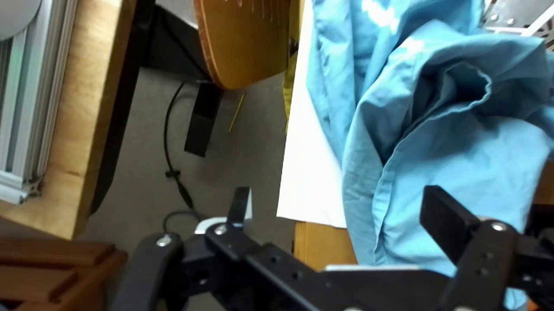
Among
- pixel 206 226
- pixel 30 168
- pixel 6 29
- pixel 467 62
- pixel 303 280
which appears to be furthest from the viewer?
pixel 30 168

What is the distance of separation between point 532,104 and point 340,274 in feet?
1.006

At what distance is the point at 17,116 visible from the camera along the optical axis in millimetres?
392

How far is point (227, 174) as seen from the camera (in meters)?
1.210

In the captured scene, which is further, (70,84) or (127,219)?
(127,219)

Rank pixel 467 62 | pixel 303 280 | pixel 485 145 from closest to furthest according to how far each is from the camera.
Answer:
pixel 303 280, pixel 467 62, pixel 485 145

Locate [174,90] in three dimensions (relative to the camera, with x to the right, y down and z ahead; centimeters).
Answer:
(-38.2, -24.5, 115.9)

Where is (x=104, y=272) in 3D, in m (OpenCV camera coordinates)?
(-0.654, 0.433, 1.190)

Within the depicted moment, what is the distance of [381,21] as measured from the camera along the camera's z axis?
12.43 inches

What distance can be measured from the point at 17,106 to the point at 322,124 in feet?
1.218

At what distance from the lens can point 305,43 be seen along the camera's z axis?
36.0 centimetres

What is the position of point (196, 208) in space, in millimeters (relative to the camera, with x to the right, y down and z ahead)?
(-324, 201, 1246)

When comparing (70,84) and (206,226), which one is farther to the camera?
(70,84)

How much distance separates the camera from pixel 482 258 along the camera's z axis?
9.2 cm

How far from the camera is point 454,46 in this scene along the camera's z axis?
227 mm

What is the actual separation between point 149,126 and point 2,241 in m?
0.775

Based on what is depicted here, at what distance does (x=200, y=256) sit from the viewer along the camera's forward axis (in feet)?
0.362

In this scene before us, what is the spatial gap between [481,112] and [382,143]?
0.107 m

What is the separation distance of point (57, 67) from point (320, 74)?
317 millimetres

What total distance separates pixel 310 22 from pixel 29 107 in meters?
0.347

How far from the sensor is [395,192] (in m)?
0.301

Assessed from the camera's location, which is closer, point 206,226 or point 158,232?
point 206,226

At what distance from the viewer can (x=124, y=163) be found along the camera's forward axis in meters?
1.230
